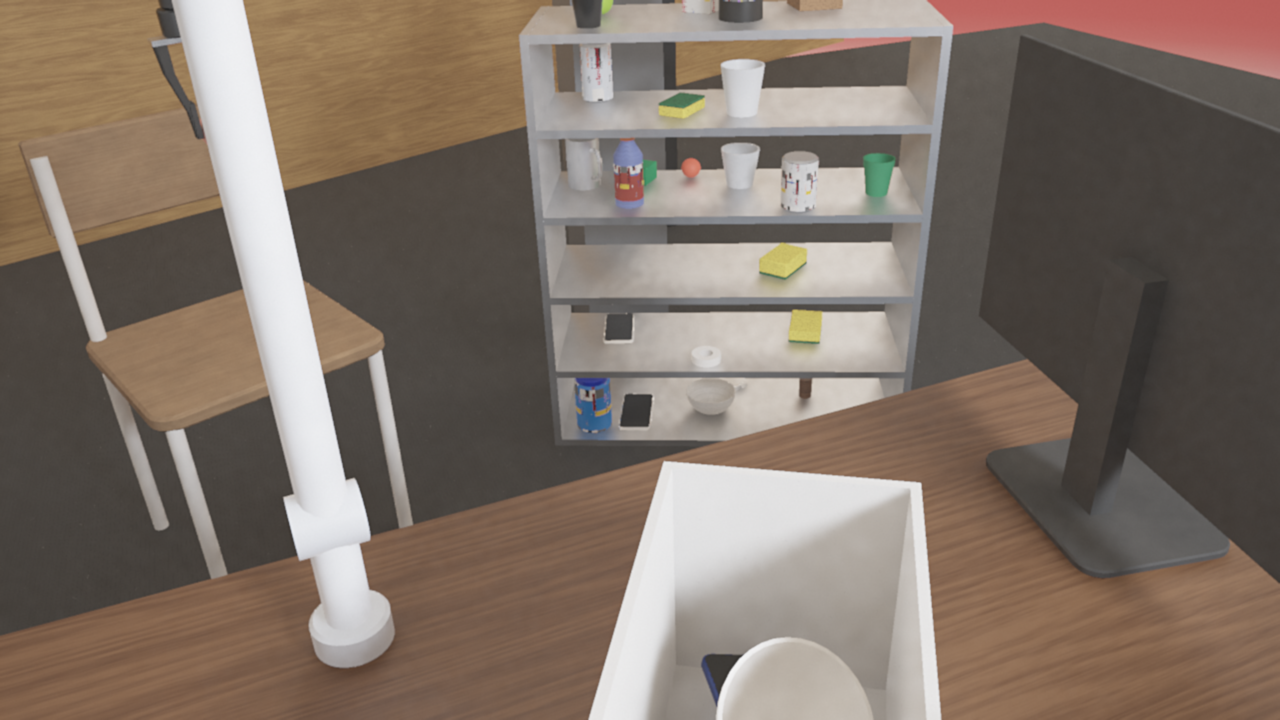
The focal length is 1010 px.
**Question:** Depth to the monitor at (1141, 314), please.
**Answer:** ~947 mm

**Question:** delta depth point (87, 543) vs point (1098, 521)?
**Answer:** ~1077 mm

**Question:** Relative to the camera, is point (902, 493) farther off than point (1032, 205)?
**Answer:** nope

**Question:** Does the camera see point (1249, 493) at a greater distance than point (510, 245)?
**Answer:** nope

